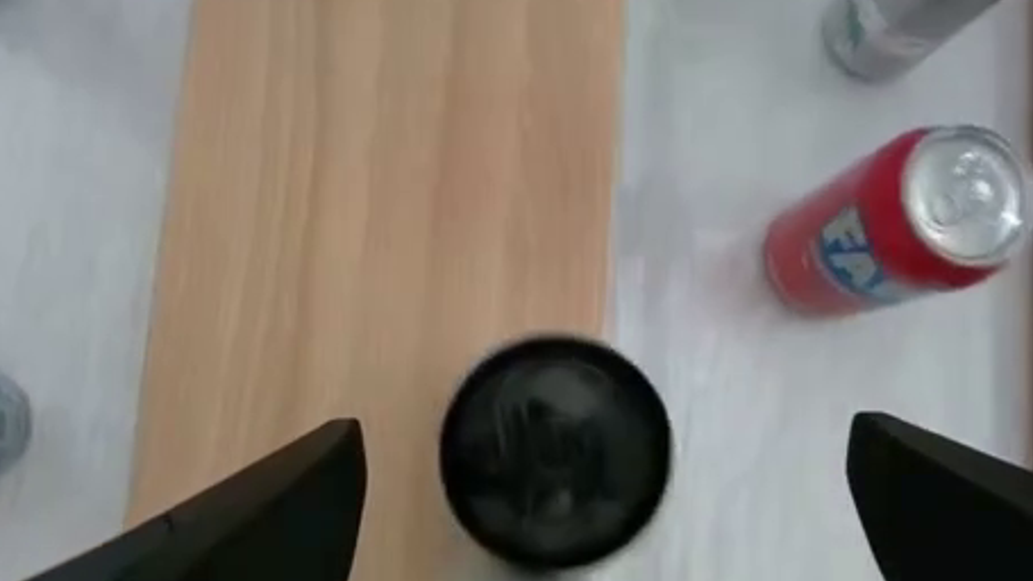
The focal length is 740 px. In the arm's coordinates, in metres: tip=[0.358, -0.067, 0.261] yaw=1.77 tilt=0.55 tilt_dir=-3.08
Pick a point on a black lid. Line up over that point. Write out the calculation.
Black lid: pixel (555, 427)
Going straight down, the gripper lands at: (564, 467)
Gap right in the picture ≈ -0.002 m
Gap up in the picture ≈ 0.010 m
Picture right, in the arm's axes = (cos(yaw), sin(yaw)) = (cos(1.77), sin(1.77)) = (-0.198, 0.980)
Picture up, in the arm's axes = (-sin(yaw), cos(yaw)) = (-0.980, -0.198)
Move = gap right × picture right + gap up × picture up = -0.002 × (-0.198, 0.980) + 0.010 × (-0.980, -0.198) = (-0.009, -0.004) m
Goal = tip + move = (0.358, -0.067) + (-0.009, -0.004) = (0.349, -0.071) m
Distance to move = √((-0.009)² + (-0.004)²) = 0.010 m
Lined up before moving (within 0.02 m)? 0.010 < 0.02, so yes
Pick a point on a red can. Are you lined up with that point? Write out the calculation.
Red can: pixel (913, 225)
Going straight down, the gripper lands at: (564, 467)
Gap right in the picture ≈ 0.138 m
Gap up in the picture ≈ 0.089 m
Picture right, in the arm's axes = (cos(yaw), sin(yaw)) = (cos(1.77), sin(1.77)) = (-0.198, 0.980)
Picture up, in the arm's axes = (-sin(yaw), cos(yaw)) = (-0.980, -0.198)
Move = gap right × picture right + gap up × picture up = 0.138 × (-0.198, 0.980) + 0.089 × (-0.980, -0.198) = (-0.115, 0.118) m
Goal = tip + move = (0.358, -0.067) + (-0.115, 0.118) = (0.243, 0.051) m
Distance to move = √((-0.115)² + 0.118²) = 0.165 m
Lined up (within 0.02 m)? 0.165 ≥ 0.02, so no
